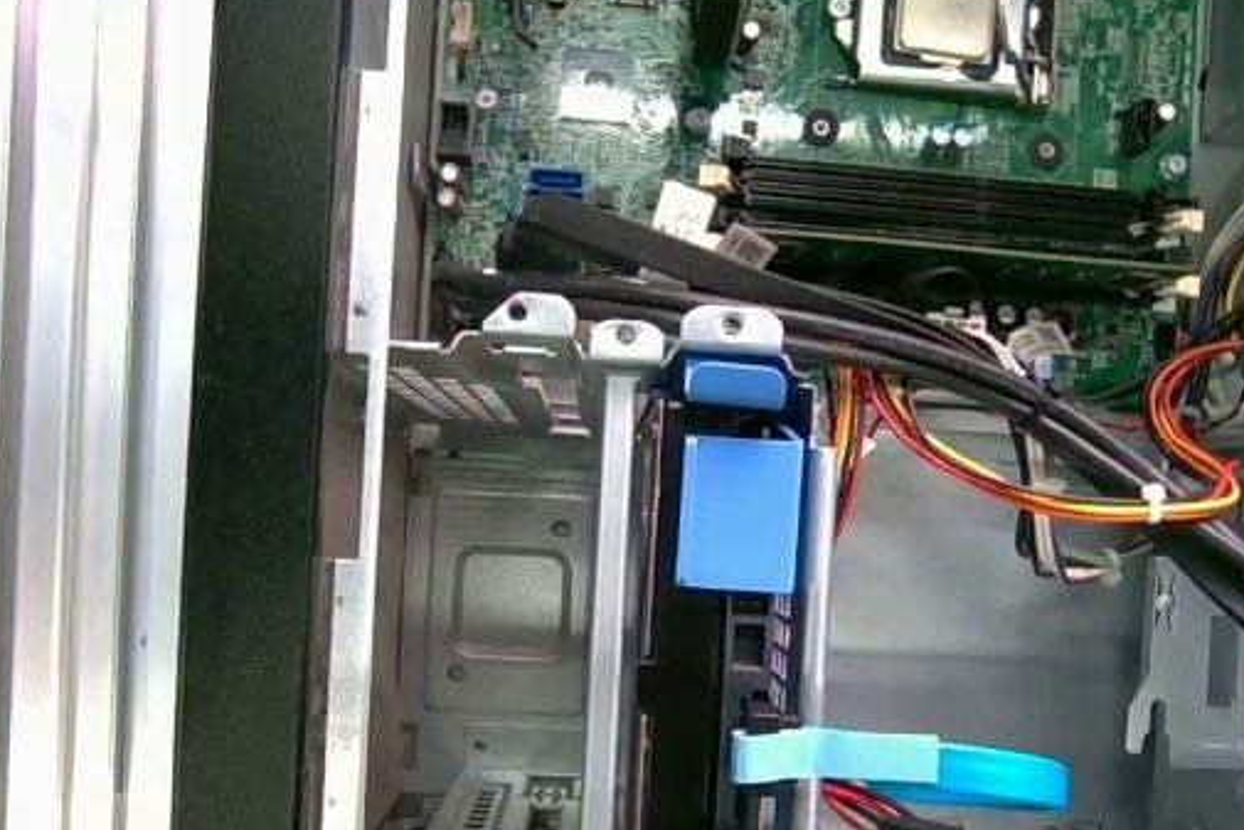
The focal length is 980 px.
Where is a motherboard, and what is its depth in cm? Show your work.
Position in the image: (952, 109)
Opposite edges: (432, 160), (1188, 160)
Size in pixels = 1188 - 432 = 756 px
Actual size ~ 24.3 cm
Depth = focal length * actual size / size in pixels = 980 * 24.3 / 756 = 31.5 cm
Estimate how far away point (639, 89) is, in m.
0.302
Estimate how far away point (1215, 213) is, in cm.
32.9
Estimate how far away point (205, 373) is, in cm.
14.2
